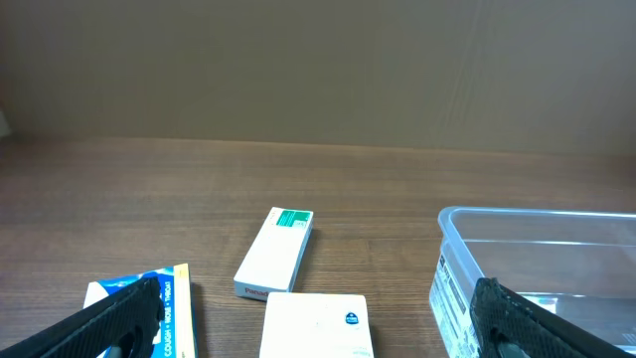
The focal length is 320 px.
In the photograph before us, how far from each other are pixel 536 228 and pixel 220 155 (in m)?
0.465

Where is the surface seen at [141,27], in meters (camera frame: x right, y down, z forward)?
(-0.285, -0.246, 0.515)

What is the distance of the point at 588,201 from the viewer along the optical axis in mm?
498

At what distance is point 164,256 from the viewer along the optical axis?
13.49 inches

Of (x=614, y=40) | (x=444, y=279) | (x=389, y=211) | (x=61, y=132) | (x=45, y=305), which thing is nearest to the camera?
(x=444, y=279)

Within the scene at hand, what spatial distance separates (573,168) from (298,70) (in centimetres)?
54.4

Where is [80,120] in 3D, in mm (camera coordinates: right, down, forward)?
(-440, -110, 591)

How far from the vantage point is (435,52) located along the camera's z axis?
0.543 metres

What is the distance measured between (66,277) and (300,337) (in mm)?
247

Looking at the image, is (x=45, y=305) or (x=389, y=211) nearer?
(x=45, y=305)

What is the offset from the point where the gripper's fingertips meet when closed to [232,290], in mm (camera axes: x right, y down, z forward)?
(-82, 72, 212)

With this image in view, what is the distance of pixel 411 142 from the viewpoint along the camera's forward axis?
0.626 metres

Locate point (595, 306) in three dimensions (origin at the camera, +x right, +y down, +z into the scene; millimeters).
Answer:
(275, 125, 316)

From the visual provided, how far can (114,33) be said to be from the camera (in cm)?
51.8

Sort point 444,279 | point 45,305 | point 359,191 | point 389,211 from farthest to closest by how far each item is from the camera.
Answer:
point 359,191
point 389,211
point 45,305
point 444,279

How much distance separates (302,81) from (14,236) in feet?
1.450

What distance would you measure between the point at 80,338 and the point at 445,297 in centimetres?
25.7

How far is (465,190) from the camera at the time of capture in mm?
502

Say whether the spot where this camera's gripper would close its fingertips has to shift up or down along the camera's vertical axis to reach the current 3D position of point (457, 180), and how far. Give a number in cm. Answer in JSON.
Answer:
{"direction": "up", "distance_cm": 3.3}

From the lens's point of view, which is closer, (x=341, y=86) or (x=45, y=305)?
(x=45, y=305)

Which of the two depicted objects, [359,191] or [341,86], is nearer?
[359,191]

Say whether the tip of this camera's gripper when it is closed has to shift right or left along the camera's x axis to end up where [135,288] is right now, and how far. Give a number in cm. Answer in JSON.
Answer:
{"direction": "left", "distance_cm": 4.7}

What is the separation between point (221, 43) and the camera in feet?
1.735

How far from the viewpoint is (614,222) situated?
280 millimetres

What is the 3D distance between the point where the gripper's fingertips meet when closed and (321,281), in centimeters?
23.9

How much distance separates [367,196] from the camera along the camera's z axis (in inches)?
18.49

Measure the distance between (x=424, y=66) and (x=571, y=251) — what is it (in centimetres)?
37.1
